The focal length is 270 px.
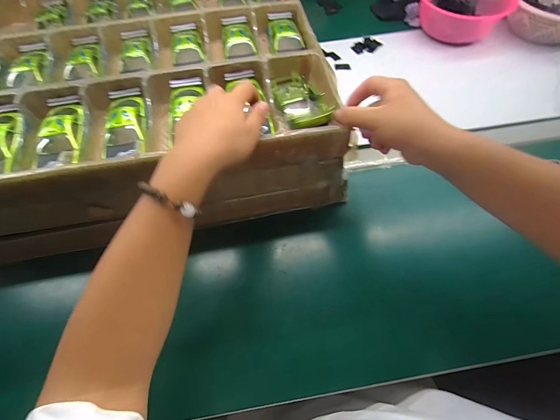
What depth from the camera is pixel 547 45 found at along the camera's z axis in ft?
2.070

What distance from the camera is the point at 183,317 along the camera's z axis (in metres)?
0.521

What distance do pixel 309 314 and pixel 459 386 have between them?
26.4 cm

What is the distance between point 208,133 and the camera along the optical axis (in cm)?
24.6

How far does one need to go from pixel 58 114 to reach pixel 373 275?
55.0 cm

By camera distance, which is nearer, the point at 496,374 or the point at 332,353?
the point at 496,374

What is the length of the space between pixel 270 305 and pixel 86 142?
0.433m

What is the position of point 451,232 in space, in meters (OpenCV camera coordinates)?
(0.244, 0.033, 0.387)

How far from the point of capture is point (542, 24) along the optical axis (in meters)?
0.558

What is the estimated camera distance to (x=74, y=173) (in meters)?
0.287

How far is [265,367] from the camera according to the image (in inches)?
21.29

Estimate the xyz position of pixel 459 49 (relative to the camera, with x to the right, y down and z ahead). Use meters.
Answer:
(0.419, -0.374, 0.634)

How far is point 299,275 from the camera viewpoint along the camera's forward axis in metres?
0.579

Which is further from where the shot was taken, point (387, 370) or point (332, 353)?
point (332, 353)

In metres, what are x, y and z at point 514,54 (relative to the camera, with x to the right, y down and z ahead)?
(0.586, -0.390, 0.681)

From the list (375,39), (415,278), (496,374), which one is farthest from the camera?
(375,39)

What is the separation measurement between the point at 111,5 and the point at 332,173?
52.4 cm

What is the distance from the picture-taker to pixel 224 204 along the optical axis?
371 mm

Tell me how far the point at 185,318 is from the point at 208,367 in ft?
0.331

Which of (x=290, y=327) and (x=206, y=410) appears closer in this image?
(x=206, y=410)

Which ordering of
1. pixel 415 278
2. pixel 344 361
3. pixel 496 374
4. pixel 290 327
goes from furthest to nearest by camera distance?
pixel 290 327 > pixel 344 361 > pixel 415 278 > pixel 496 374

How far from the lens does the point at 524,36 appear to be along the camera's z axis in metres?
0.612

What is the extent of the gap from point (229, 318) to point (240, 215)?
26.9 cm
